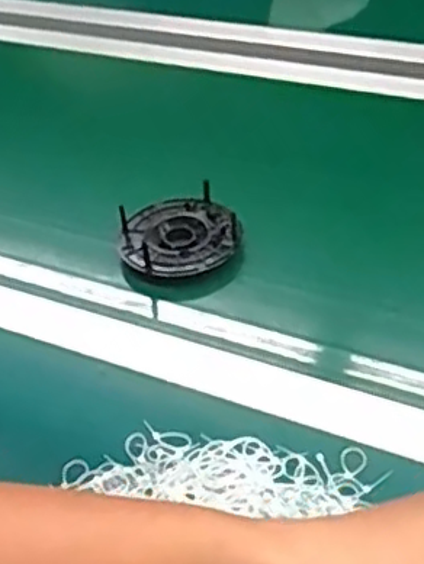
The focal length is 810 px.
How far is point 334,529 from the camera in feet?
1.034

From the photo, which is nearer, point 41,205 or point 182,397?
point 182,397

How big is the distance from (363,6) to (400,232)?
1.553ft

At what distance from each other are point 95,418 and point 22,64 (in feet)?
2.006

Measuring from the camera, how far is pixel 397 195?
91.5cm

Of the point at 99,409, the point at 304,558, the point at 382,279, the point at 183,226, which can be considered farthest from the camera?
the point at 382,279

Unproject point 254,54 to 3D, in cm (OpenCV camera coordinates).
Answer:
(5.1, -27.3, 98.4)

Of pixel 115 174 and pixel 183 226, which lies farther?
pixel 115 174

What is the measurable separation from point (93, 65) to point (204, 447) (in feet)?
2.092

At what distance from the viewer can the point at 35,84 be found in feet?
3.295

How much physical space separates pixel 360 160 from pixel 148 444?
0.512m

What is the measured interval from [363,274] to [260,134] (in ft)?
0.678

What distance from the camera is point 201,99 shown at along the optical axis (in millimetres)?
979

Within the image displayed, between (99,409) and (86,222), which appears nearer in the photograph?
(99,409)

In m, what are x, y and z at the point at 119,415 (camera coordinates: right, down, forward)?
(-0.062, 0.090, 0.541)

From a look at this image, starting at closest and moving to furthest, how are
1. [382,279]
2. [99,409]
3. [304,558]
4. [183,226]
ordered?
[304,558]
[99,409]
[183,226]
[382,279]

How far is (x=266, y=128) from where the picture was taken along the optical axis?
96.2 centimetres

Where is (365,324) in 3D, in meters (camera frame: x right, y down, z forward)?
(0.188, 0.052, 1.006)

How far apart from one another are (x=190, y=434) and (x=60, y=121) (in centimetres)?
57.7

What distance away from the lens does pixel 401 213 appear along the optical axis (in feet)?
3.024

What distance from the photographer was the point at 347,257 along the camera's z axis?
959 mm

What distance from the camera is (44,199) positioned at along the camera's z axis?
0.986 meters

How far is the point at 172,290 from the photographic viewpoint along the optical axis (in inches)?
25.50
